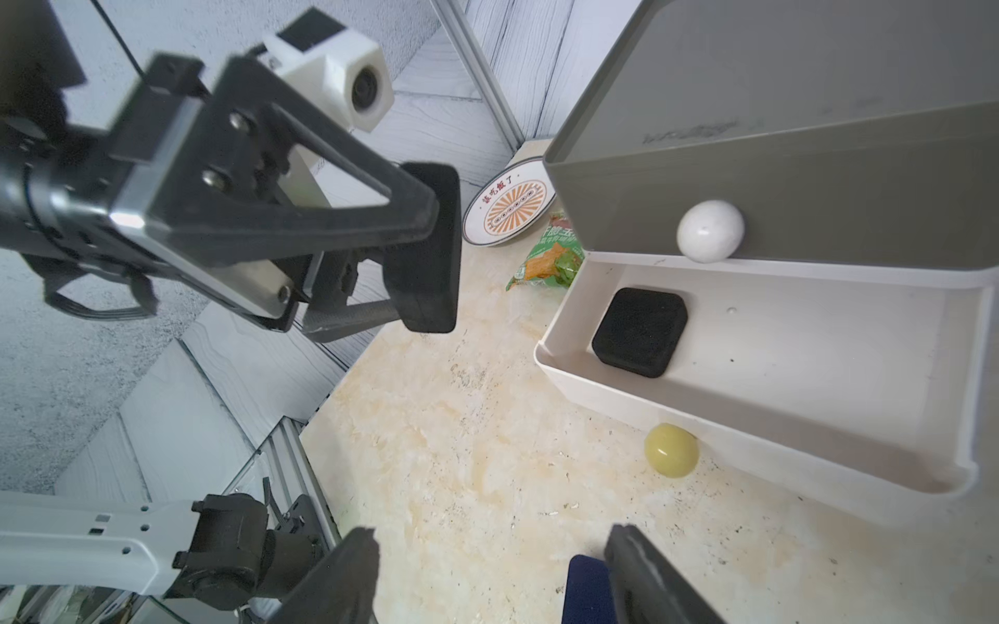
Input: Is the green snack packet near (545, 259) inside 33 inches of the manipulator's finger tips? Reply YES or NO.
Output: YES
